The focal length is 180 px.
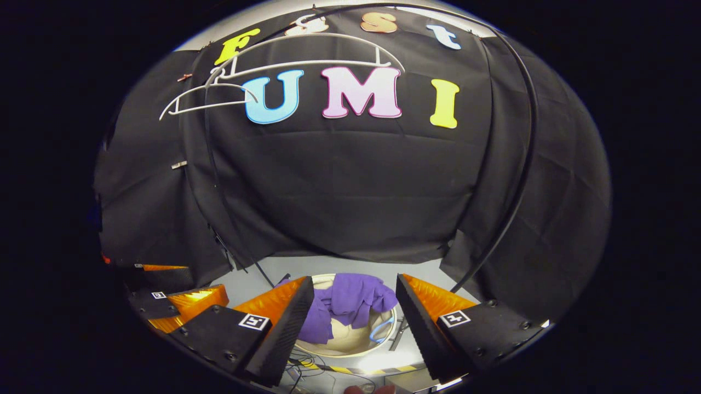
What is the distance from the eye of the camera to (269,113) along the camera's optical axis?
66.4 cm

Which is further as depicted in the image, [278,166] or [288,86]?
[278,166]

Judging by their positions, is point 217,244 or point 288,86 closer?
point 288,86

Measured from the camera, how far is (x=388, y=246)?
1135 millimetres

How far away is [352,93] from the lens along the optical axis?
2.097 feet

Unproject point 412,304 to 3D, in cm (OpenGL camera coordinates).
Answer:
(4.2, -8.0, -9.5)

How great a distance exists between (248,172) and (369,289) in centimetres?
83.7

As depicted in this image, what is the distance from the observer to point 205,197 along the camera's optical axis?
77.2 centimetres

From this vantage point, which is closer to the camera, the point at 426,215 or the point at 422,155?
the point at 422,155

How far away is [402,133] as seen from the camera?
74.0 centimetres

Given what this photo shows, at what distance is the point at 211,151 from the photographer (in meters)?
0.46

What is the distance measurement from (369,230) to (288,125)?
80.1 cm

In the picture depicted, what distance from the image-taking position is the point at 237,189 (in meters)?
0.84

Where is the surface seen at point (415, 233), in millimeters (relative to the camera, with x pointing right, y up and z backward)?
(420, -244, -1084)

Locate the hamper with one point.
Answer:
(350, 341)

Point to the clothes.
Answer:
(348, 304)

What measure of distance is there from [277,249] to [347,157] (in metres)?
0.90

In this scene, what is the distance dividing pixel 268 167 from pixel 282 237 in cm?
56.2

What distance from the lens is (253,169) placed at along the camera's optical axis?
31.58 inches
